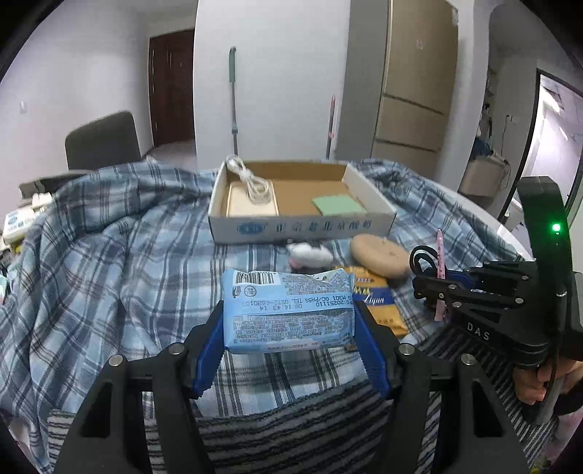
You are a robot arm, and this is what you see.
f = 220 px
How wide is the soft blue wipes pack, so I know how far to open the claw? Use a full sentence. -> For the soft blue wipes pack, the width is 3.8 cm.
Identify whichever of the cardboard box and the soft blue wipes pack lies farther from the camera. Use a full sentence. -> Comparing the cardboard box with the soft blue wipes pack, the object at greater depth is the cardboard box.
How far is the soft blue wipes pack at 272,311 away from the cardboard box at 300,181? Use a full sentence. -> The distance separating the soft blue wipes pack at 272,311 and the cardboard box at 300,181 is roughly 34.9 cm.
